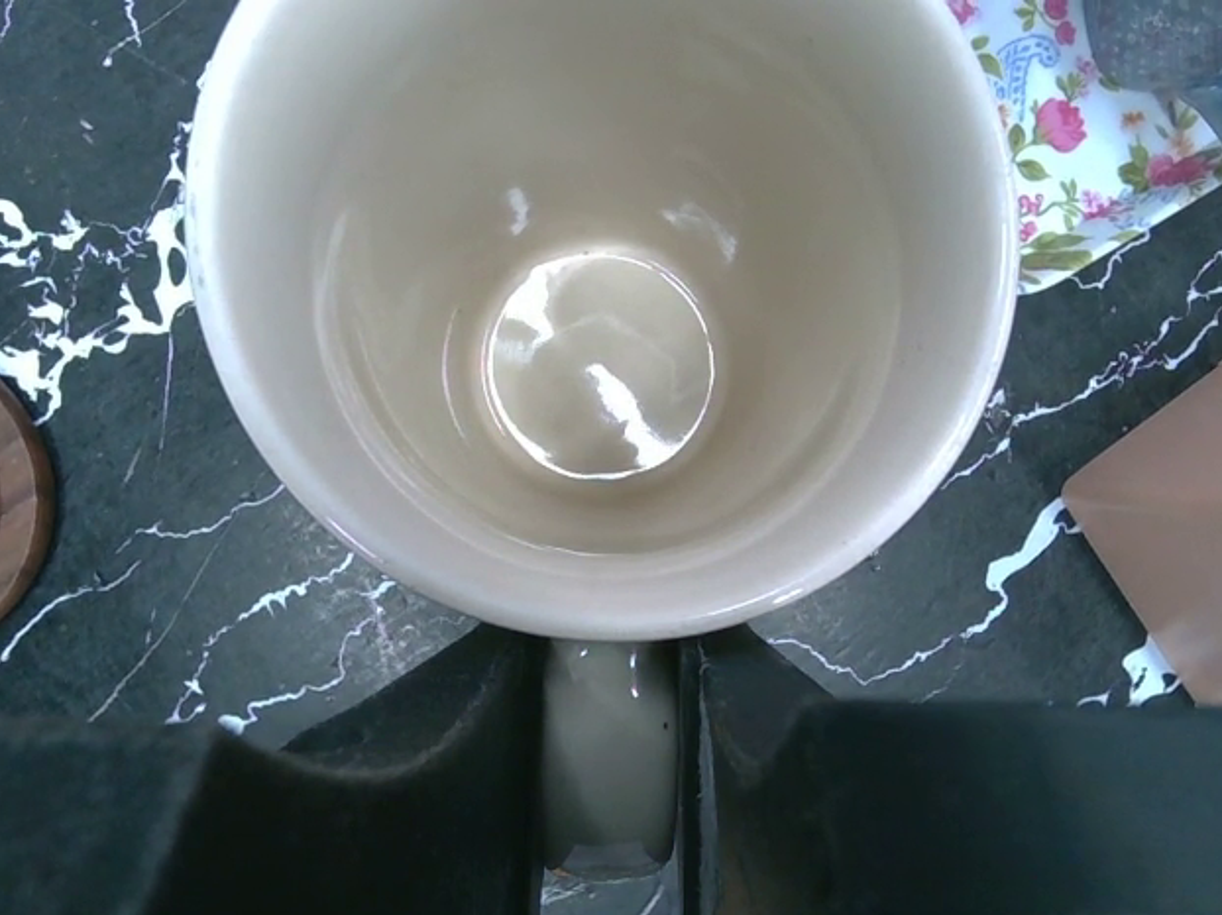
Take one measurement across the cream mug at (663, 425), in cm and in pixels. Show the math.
Actual size: about 8.1 cm
Edges: (244, 425), (973, 425)
Size in pixels = 973 - 244 = 729 px
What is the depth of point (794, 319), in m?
0.128
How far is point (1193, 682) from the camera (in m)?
0.252
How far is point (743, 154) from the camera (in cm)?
12.2
